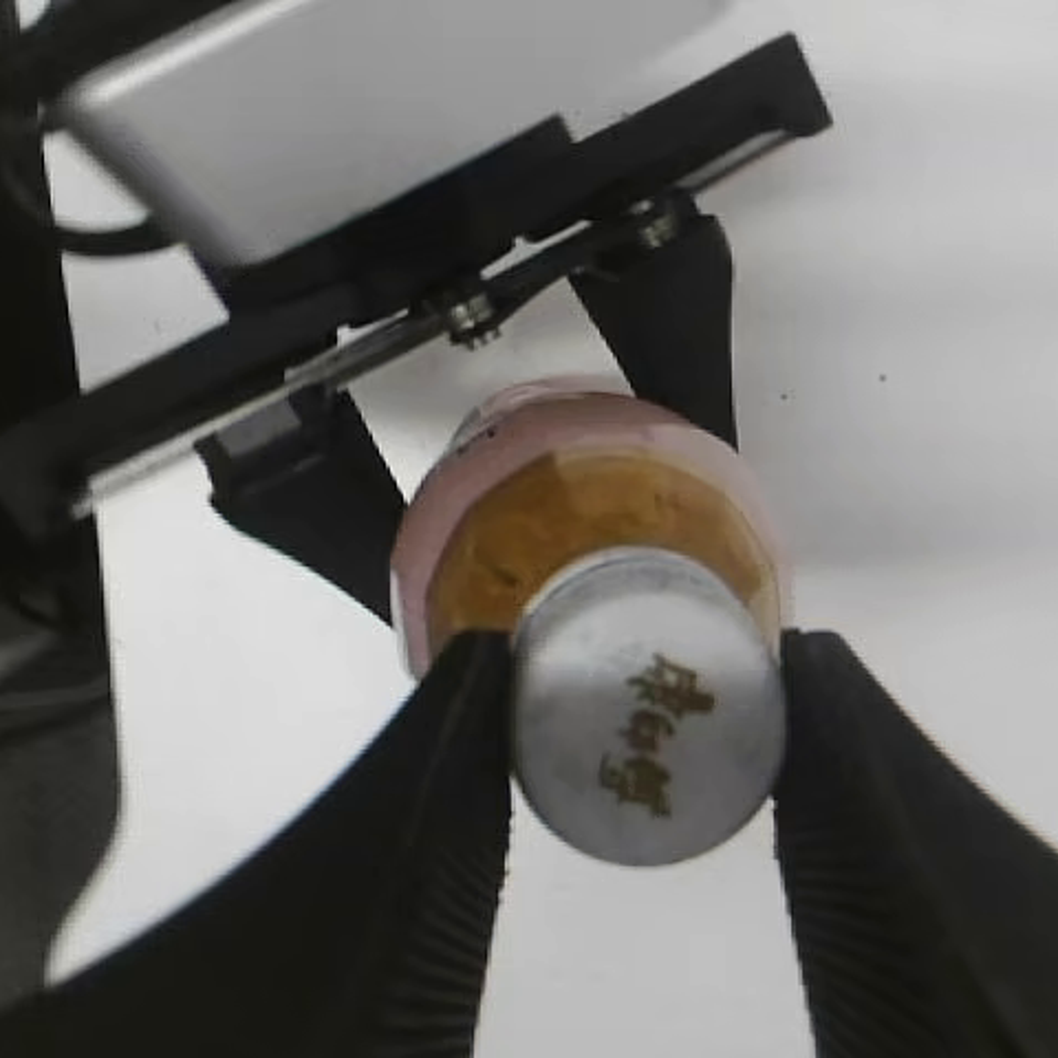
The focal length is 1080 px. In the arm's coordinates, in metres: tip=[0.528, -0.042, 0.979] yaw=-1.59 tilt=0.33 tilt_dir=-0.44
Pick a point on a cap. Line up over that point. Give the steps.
Cap: pixel (649, 737)
Going straight down, the gripper lands at: (649, 715)
Gap right in the image: about -0.003 m
Gap up in the image: about 0.007 m (measured in the arm's xy plane; from this camera angle, the point appears below the landing spot)
Image right, in the arm's axes = (cos(yaw), sin(yaw)) = (cos(-1.59), sin(-1.59)) = (-0.019, -1.000)
Image up, in the arm's axes = (-sin(yaw), cos(yaw)) = (1.000, -0.019)
Move = gap right * image right + gap up * image up = -0.003 * (-0.019, -1.000) + 0.007 * (1.000, -0.019) = (0.007, 0.003) m
Goal = tip + move = (0.528, -0.042) + (0.007, 0.003) = (0.535, -0.039) m
Length of the move = sqrt(0.007^2 + 0.003^2) = 0.008 m
Lined up already (within 0.02 m)? 0.008 < 0.02, so yes
